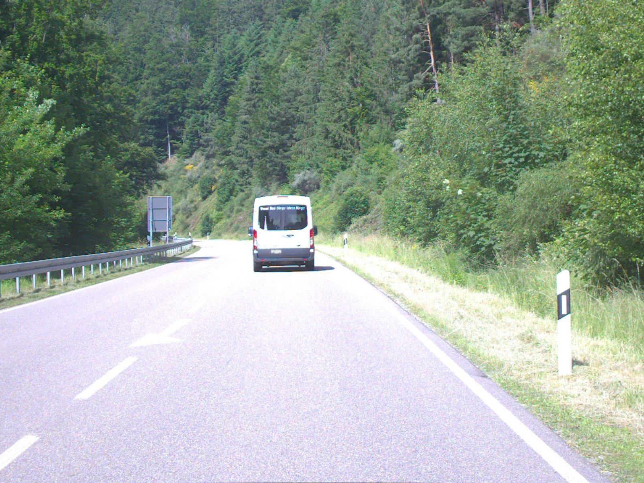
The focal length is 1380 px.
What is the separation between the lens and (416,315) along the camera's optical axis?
22.6m

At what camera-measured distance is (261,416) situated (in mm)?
11014

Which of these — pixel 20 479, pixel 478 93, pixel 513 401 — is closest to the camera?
pixel 20 479

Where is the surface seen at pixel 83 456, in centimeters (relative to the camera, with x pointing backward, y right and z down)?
(-913, -158, 141)

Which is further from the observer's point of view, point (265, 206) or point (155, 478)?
point (265, 206)

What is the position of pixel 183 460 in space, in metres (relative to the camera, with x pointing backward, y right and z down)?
(-9.01, -0.90, 1.42)

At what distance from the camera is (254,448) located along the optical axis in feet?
31.0

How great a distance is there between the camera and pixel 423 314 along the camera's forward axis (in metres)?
23.2

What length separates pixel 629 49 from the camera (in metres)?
20.9

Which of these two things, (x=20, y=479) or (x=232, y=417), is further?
(x=232, y=417)

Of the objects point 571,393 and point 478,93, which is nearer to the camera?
point 571,393

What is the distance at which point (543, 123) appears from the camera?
34.7m

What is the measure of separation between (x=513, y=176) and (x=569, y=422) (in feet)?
78.6

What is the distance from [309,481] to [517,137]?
27.4m

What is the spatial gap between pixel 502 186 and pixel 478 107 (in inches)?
187

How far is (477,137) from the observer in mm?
37804

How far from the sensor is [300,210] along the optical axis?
43.8 metres

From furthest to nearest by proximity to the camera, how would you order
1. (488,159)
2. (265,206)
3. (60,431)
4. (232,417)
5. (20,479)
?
(265,206)
(488,159)
(232,417)
(60,431)
(20,479)

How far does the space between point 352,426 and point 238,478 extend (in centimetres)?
233

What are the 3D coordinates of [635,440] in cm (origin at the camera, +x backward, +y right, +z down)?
(-993, 226, 142)

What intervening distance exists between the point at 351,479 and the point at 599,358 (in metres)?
7.36

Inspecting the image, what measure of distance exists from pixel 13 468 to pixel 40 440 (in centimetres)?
114

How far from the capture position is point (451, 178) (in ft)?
128
